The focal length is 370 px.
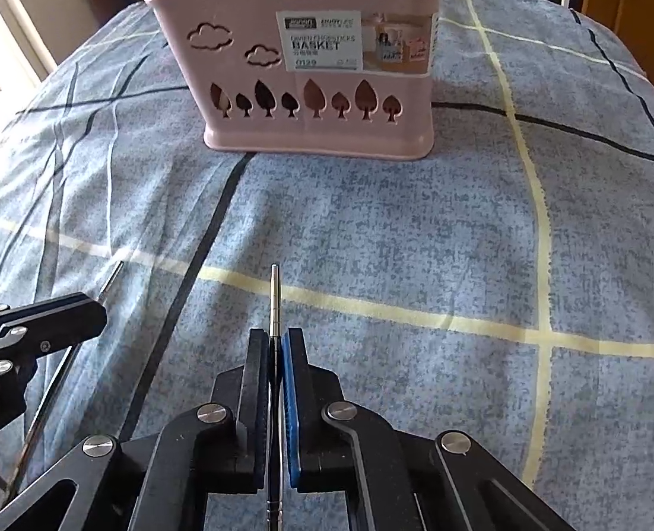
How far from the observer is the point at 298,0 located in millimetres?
130

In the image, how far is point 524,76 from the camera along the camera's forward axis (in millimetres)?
238

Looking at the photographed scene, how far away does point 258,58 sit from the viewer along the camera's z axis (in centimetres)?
16.2

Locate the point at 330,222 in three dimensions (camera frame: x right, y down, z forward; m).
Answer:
(0.002, -0.021, 0.182)

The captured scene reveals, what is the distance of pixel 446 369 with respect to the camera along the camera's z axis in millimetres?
140

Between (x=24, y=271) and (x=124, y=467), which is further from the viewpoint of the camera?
(x=24, y=271)

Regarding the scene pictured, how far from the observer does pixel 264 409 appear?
0.269ft

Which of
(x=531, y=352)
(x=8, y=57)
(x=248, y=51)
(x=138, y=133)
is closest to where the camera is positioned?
(x=531, y=352)

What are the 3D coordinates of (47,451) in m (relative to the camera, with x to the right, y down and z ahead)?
(-0.134, 0.097, 0.125)

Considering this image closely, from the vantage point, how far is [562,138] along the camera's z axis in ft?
0.659

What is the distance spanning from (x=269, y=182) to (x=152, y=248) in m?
0.074

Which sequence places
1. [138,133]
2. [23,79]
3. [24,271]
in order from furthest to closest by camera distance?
[23,79] → [138,133] → [24,271]

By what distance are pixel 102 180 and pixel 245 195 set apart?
112 millimetres

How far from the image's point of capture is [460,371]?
13.9cm

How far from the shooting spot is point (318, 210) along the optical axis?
0.608ft

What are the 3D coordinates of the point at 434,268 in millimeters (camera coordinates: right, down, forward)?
(50, 2, 164)

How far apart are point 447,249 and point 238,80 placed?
14.0cm

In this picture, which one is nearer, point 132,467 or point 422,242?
point 132,467

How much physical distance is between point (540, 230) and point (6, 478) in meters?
0.314

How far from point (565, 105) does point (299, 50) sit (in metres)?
0.211

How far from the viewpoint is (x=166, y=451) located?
60 mm

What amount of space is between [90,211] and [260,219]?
12.1cm

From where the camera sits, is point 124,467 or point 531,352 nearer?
point 124,467
